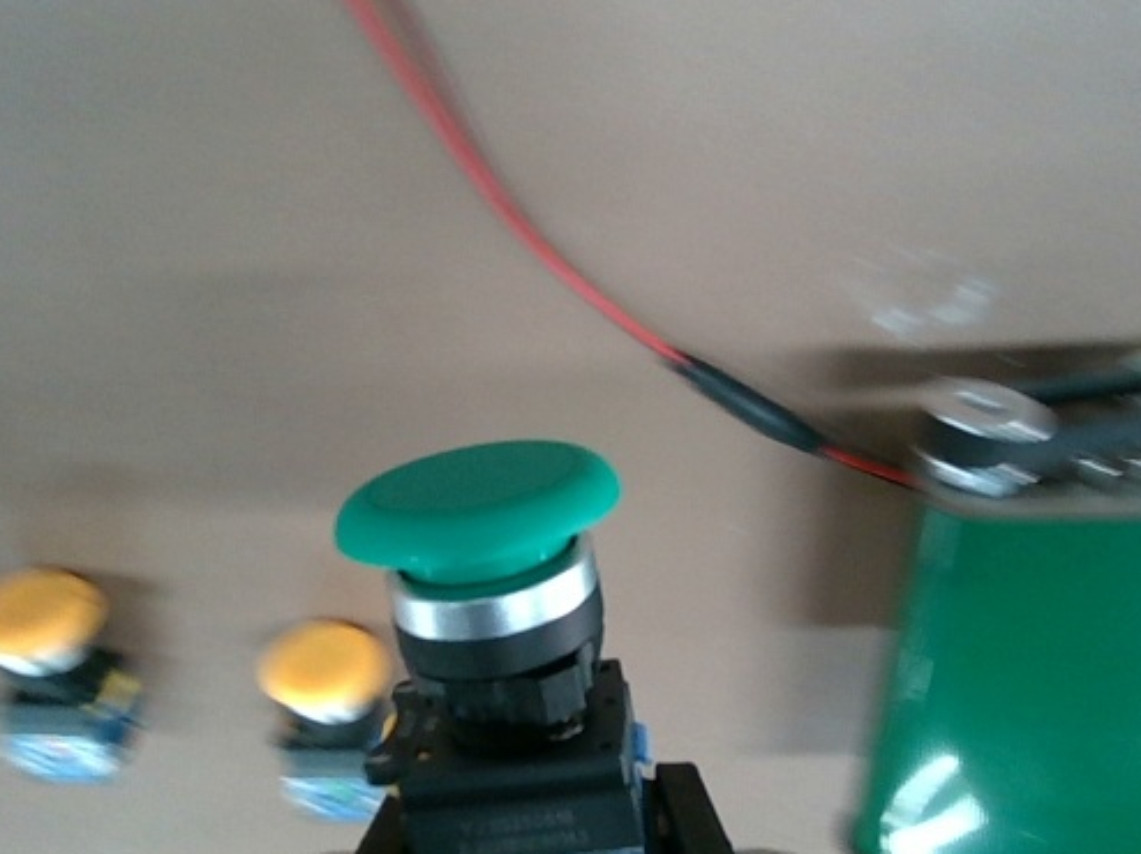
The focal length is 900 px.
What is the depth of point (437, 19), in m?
0.23
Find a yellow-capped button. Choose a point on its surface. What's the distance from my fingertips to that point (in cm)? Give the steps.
Where the fingertips would meet: pixel (554, 810), depth ≈ 16.4 cm
Yellow-capped button: pixel (329, 670), depth ≈ 31.6 cm
Ahead = object depth − fingertip depth = 31.6 − 16.4 = 15.2 cm
Right of the fingertips ≈ -8.9 cm
Down from the fingertips ≈ 0.8 cm
Total distance = √(ahead² + right² + down²) = √(15.2² + (-8.9)² + 0.8²) = 17.6 cm
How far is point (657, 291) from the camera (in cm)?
27.1
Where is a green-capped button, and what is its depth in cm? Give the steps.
Pixel: (481, 513)
Edges: (338, 542), (617, 486)
Apparent size = √((617 − 338)² + (542 − 486)²) = 285 px
Actual size ≈ 3.7 cm
Depth = focal length × actual size / apparent size = 900 × 3.7 / 285 = 11.7 cm
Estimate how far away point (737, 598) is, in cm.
33.5
